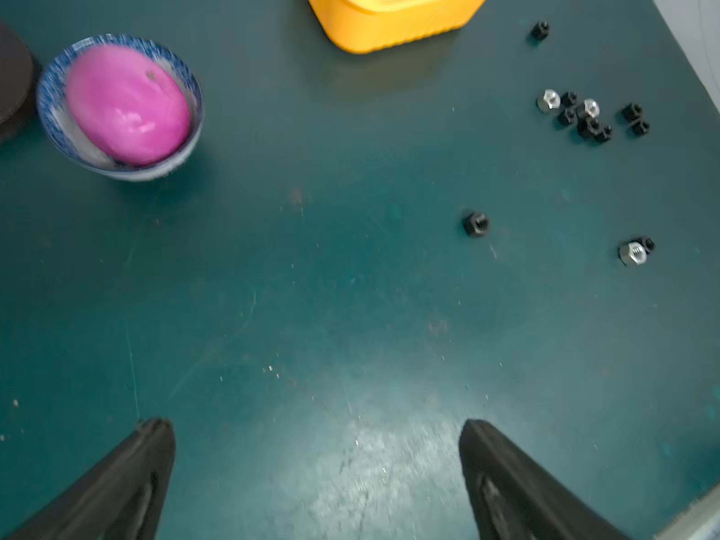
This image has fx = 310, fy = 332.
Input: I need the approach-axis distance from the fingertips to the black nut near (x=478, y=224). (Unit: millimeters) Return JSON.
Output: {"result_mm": 254}
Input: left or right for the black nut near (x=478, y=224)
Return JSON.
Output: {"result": "right"}
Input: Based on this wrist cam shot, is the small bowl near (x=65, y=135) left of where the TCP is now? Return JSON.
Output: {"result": true}
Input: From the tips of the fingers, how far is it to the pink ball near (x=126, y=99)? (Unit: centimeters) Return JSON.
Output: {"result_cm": 23.7}
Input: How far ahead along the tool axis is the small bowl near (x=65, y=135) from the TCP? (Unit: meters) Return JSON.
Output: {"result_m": 0.186}
